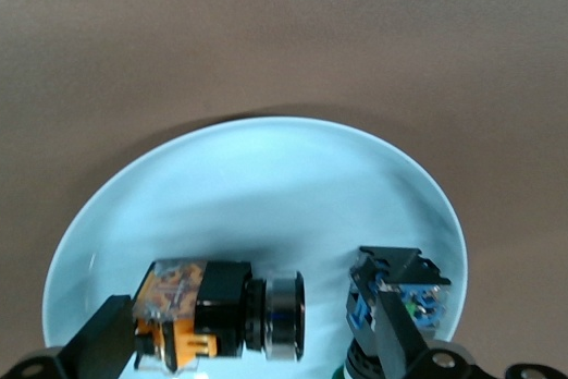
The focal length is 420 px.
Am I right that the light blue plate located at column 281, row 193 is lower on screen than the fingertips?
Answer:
No.
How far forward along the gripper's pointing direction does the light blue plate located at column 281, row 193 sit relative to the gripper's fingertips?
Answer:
The light blue plate located at column 281, row 193 is 0.9 in ahead.
